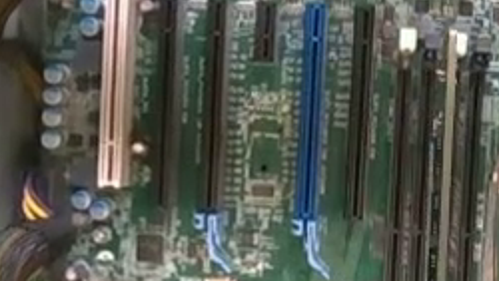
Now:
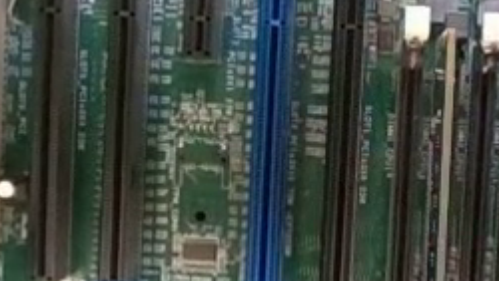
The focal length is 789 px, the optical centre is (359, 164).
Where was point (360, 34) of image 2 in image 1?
[370, 47]
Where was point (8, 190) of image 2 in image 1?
[140, 148]
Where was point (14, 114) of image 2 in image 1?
[140, 99]
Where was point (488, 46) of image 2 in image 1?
[455, 54]
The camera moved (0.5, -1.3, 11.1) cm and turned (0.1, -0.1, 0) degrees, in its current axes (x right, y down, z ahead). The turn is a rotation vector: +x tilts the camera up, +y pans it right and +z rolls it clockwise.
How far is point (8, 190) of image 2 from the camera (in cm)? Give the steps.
Match in image 1: (140, 148)
Lens distortion: small
Corrected for the turn = (140, 148) rotated by (-0.1, 0.1, 0) degrees = (141, 149)
Shift in x = 141 - 8 = 133 px
Pixels from centre = 141 - 359 = -218 px
Depth = (focal length * move right - pixels from centre * move ahead) / shift = (789 * 0.5 - (-218) * 11.1) / 133 = (394.5 - (-2419.8)) / 133 = 2814.3 / 133 = 21.2 cm
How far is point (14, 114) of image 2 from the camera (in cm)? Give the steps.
Match in image 1: (140, 99)
Lens distortion: small
Corrected for the turn = (140, 99) rotated by (-0.1, 0.1, 0) degrees = (142, 100)
Shift in x = 142 - 14 = 128 px
Pixels from centre = 142 - 359 = -217 px
Depth = (focal length * move right - pixels from centre * move ahead) / shift = (789 * 0.5 - (-217) * 11.1) / 128 = (394.5 - (-2408.7)) / 128 = 2803.2 / 128 = 21.9 cm
